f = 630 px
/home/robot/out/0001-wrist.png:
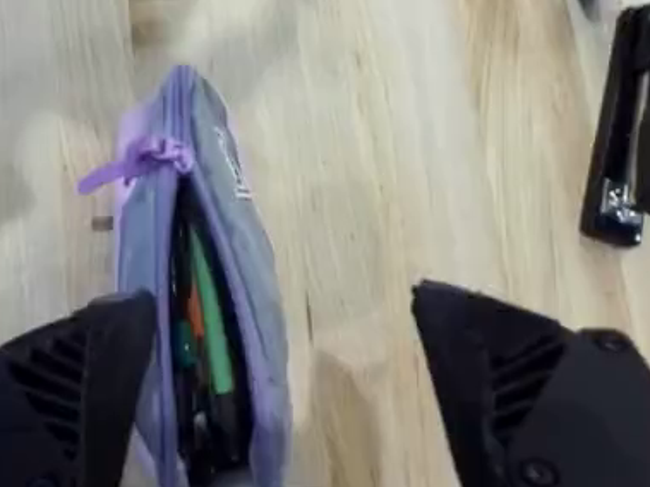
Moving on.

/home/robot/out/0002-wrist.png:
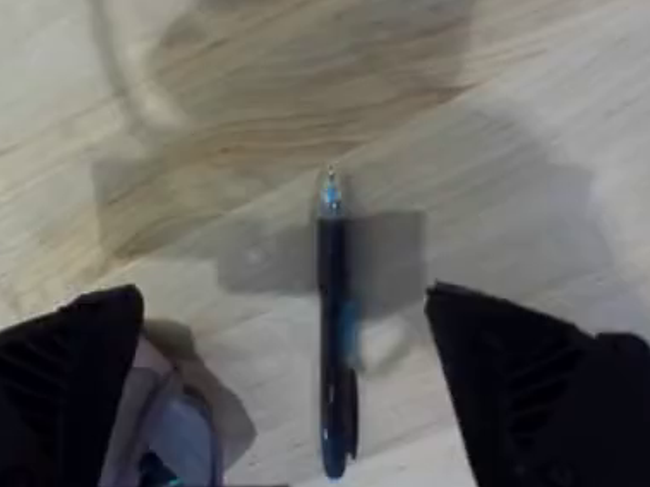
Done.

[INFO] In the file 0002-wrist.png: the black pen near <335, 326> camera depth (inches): 10.1
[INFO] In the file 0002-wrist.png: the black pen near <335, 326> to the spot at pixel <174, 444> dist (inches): 3.1
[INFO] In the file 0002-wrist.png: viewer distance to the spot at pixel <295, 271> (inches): 10.0
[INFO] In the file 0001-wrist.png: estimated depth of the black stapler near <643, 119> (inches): 17.1
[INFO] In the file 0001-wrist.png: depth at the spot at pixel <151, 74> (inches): 14.8
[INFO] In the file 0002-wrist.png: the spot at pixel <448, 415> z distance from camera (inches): 11.2
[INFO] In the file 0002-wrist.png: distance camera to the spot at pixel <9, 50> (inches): 8.6
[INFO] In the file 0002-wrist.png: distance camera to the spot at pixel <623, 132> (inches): 9.2
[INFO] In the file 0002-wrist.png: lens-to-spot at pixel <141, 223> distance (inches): 9.7
